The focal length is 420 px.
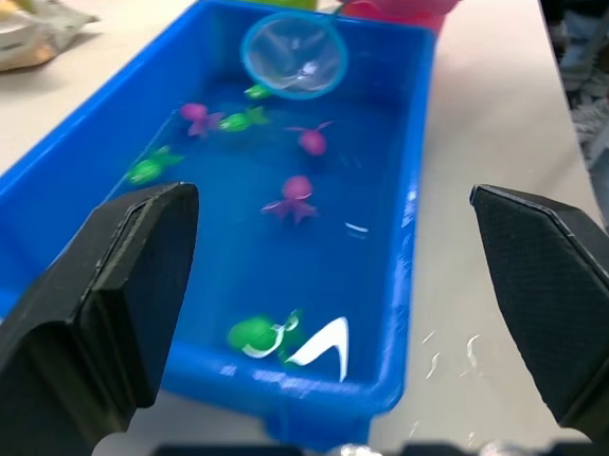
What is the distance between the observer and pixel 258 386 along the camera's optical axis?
0.451 feet

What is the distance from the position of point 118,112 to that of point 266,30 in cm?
12.0

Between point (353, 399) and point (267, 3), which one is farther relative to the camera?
point (267, 3)

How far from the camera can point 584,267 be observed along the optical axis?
62 millimetres

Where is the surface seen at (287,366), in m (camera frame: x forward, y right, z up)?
(0.192, -0.008, -0.064)

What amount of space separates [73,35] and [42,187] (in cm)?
32.2

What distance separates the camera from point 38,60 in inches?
15.58

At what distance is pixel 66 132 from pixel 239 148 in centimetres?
11.0

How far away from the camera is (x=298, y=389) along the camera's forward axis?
13.7 centimetres

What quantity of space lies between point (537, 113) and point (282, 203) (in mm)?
271

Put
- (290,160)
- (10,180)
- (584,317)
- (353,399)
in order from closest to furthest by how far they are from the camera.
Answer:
1. (584,317)
2. (353,399)
3. (10,180)
4. (290,160)

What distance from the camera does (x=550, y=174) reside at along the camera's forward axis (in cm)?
31.1

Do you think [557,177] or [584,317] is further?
[557,177]

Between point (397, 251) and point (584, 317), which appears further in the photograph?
point (397, 251)

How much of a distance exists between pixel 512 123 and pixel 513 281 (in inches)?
12.76

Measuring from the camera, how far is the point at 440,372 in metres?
0.20

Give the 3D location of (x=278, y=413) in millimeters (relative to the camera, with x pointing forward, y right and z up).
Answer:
(152, -10, -67)

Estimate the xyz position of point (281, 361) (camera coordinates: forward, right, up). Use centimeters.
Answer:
(19.3, -1.1, -6.2)

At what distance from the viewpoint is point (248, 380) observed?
0.14 metres

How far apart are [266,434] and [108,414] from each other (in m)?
0.13

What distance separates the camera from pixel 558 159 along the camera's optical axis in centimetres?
32.5

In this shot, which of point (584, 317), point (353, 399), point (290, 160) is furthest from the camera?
point (290, 160)

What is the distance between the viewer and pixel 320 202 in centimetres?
25.7
